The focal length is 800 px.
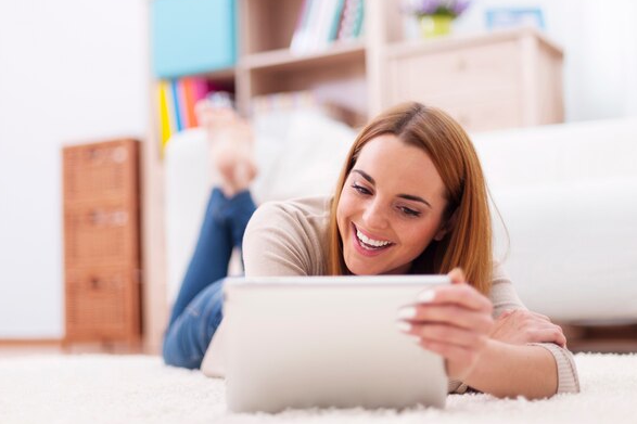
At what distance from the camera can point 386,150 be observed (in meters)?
1.08

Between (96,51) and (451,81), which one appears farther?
(96,51)

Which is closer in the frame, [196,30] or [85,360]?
[85,360]

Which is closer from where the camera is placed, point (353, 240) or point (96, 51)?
point (353, 240)

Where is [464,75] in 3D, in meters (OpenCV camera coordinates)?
(0.49, -0.46, 2.71)

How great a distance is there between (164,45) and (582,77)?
1.64 m

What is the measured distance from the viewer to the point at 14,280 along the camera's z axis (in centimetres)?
405

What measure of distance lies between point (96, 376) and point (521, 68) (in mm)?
1727

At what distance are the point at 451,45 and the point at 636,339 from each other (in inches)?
47.0

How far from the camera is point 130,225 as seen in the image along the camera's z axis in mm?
3265

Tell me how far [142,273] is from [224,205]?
5.30 feet

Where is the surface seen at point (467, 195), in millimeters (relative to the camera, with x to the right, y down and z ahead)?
(207, -23, 1121)

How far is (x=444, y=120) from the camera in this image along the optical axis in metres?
1.11

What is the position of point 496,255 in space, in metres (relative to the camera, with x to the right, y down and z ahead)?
(0.36, 0.09, 1.65)

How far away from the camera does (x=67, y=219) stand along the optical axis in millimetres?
3424

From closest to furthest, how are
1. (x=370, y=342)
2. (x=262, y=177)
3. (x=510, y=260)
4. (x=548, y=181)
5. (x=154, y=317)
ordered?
1. (x=370, y=342)
2. (x=510, y=260)
3. (x=548, y=181)
4. (x=262, y=177)
5. (x=154, y=317)

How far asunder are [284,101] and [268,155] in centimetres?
53

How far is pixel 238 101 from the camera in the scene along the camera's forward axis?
10.8 feet

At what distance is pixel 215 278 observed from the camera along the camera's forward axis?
1.81 metres

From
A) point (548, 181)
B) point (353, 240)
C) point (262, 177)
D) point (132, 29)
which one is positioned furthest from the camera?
point (132, 29)

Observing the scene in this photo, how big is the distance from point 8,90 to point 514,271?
3.27 metres

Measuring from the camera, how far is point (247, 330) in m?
0.80

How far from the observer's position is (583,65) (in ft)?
9.64
